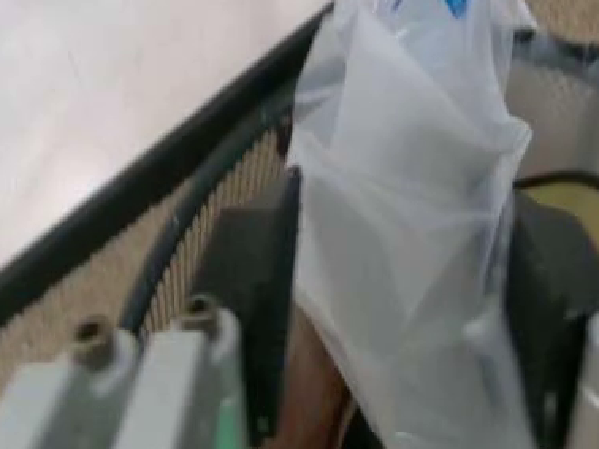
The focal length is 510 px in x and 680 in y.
Q1. Given the spot at (15,40) and the spot at (0,372), return the one closer to the camera.
a) the spot at (0,372)
b) the spot at (15,40)
A1. b) the spot at (15,40)

Q2. depth of the spot at (124,124)
a) 0.319 metres
b) 0.460 metres
A2. b) 0.460 metres

Q3. Tell me how far it is between the spot at (15,40) and the spot at (143,70).
a) 0.371 metres
b) 0.094 metres
c) 0.047 metres
d) 0.186 metres
A3. b) 0.094 metres

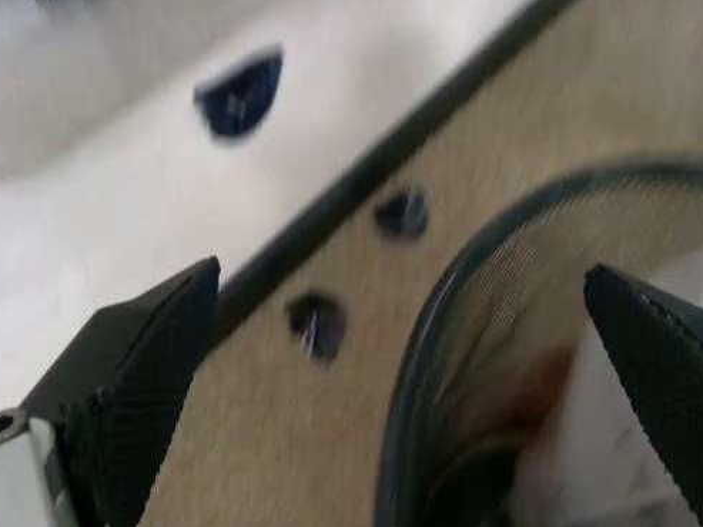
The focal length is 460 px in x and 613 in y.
Q4. Given the spot at (56,13) and the black baseboard at (409,128), return the one closer to the camera.
a) the black baseboard at (409,128)
b) the spot at (56,13)
A4. b) the spot at (56,13)

Q5. depth of the spot at (293,108)
a) 0.357 metres
b) 0.661 metres
A5. a) 0.357 metres

Q6. Tell me how far it is between the black baseboard at (409,128) and the spot at (640,314).
a) 0.394 metres
b) 0.231 metres
c) 0.135 metres
A6. a) 0.394 metres

